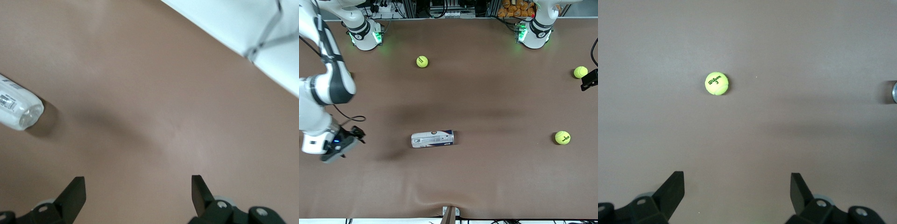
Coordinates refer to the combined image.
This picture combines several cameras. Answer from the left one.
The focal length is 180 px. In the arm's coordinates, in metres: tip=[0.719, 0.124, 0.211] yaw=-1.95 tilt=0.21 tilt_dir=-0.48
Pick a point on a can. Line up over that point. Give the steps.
Can: pixel (20, 112)
Spot straight below the gripper: (142, 150)
Offset right in the picture ≈ -0.214 m
Offset up in the picture ≈ 0.078 m
Picture right, in the arm's axes = (cos(yaw), sin(yaw)) = (cos(-1.95), sin(-1.95)) = (-0.370, -0.929)
Picture up, in the arm's axes = (-sin(yaw), cos(yaw)) = (0.929, -0.370)
Move = offset right · picture right + offset up · picture up = -0.214 · (-0.370, -0.929) + 0.078 · (0.929, -0.370) = (0.152, 0.170) m
New position = tip + move = (0.719, 0.124) + (0.152, 0.170) = (0.871, 0.294) m
Length of the move = √(0.152² + 0.170²) = 0.228 m
Lined up before the move (within 0.02 m)? 0.228 ≥ 0.02, so no
